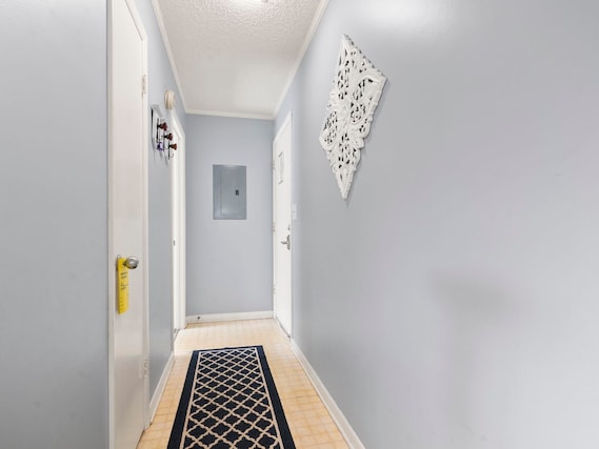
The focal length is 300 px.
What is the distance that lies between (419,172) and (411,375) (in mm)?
679

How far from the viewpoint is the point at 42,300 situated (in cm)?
69

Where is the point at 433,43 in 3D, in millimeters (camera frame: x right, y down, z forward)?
(398, -540, 914)

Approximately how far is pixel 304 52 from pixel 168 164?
4.37 ft

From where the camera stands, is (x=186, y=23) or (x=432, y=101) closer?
(x=432, y=101)

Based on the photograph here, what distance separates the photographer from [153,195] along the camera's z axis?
70.2 inches

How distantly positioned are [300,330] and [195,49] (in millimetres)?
2346

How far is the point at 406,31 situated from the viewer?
3.41ft

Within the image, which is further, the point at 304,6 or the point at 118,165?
the point at 304,6

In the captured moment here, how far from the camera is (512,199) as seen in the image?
671 millimetres

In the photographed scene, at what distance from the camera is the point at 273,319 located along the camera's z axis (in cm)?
359

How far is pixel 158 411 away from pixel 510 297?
6.32 feet

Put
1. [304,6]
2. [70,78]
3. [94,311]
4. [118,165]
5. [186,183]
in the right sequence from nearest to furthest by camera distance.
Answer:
1. [70,78]
2. [94,311]
3. [118,165]
4. [304,6]
5. [186,183]

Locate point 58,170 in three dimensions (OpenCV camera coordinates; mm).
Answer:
(-609, -136, 758)

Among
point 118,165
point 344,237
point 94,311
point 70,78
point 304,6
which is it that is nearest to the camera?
point 70,78

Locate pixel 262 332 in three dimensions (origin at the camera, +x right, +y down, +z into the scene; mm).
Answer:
(-381, 1112, 3115)

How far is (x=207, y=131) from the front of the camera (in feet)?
11.4

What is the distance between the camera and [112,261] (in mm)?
1098

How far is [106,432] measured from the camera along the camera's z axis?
41.7 inches

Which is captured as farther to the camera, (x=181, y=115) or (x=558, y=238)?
(x=181, y=115)

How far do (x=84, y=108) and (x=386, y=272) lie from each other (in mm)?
1154

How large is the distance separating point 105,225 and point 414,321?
3.69ft

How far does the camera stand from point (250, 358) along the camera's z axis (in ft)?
8.14
